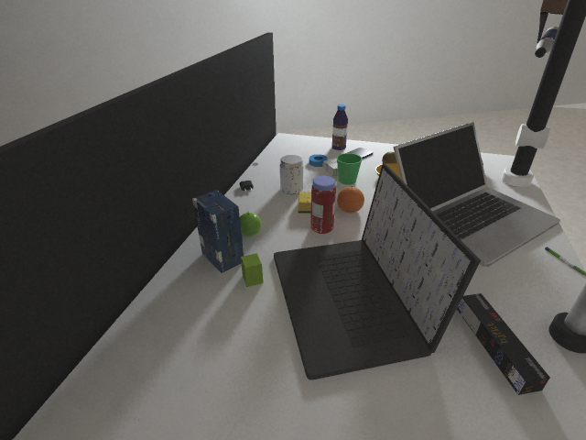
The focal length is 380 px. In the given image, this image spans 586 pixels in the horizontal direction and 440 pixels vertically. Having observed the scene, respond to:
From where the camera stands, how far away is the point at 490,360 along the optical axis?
0.672 metres

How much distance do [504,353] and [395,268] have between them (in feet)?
0.806

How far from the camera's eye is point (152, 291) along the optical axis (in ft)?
2.705

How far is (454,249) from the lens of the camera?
609 millimetres

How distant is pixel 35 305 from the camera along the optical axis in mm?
585

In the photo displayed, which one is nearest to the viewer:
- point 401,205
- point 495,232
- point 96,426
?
point 96,426

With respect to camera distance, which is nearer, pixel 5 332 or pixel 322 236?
pixel 5 332

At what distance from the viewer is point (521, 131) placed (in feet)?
3.686

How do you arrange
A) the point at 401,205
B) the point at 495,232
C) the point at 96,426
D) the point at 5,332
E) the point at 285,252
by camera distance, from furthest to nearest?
1. the point at 495,232
2. the point at 285,252
3. the point at 401,205
4. the point at 96,426
5. the point at 5,332

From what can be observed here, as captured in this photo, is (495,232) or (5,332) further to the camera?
(495,232)

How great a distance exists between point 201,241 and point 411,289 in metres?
0.486

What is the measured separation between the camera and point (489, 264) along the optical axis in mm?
877

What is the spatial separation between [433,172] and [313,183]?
14.77 inches

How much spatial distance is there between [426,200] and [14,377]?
3.196ft

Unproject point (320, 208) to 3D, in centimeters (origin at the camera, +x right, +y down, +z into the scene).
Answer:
(6.8, -2.9, 94.7)

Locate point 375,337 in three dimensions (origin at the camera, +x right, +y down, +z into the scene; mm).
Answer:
(155, 219, 700)

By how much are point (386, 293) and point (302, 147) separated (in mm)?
831

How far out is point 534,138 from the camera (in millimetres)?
1113

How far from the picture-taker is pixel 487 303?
0.734m

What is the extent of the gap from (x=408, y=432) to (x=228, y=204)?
0.537 meters

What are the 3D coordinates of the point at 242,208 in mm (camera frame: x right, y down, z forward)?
(-150, -34, 1105)

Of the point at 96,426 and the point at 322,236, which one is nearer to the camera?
the point at 96,426

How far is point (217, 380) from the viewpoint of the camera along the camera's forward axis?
643 millimetres
